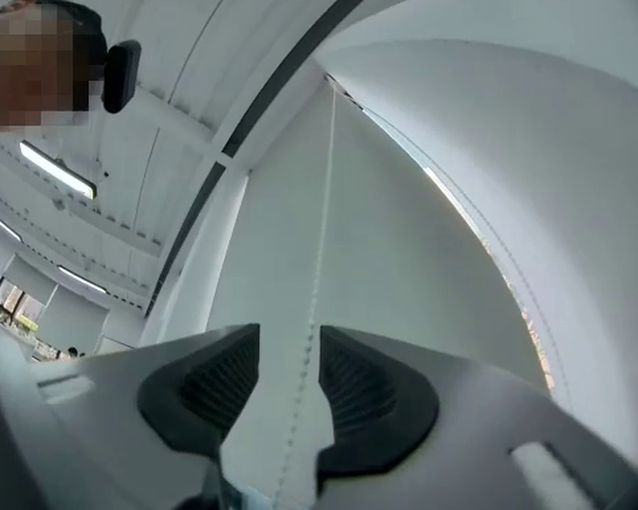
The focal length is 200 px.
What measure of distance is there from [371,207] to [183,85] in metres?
1.65

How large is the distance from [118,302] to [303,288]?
6.07m

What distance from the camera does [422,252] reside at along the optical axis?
203 millimetres

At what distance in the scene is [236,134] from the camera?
120.5 centimetres

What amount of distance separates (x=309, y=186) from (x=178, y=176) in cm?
171.1

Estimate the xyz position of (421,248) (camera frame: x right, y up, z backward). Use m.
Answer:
(0.109, 0.005, -0.205)

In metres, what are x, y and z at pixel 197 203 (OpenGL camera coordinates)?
(-1.114, 0.464, -1.599)

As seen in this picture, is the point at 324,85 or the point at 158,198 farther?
the point at 158,198

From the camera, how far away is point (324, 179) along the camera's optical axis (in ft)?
1.40

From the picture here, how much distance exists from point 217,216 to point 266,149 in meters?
0.57

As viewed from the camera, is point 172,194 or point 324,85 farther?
point 172,194

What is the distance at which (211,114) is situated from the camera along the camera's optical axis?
45.10 inches

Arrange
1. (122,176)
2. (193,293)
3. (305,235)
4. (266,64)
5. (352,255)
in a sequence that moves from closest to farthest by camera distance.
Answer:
(352,255)
(305,235)
(193,293)
(266,64)
(122,176)

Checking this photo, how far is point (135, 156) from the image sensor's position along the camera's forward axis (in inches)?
48.67

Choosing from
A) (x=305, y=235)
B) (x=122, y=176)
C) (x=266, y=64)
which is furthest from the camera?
(x=122, y=176)

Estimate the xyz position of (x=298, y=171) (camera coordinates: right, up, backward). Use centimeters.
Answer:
(-5.8, 25.3, -57.2)

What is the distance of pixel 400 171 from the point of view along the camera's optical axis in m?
0.26

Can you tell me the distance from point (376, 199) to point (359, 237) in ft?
0.21

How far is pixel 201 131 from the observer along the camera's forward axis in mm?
1150

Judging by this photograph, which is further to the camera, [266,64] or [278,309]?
[266,64]

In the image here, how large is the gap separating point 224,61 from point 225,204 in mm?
1020

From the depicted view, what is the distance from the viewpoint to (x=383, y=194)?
0.907 feet

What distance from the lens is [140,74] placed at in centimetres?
75.7
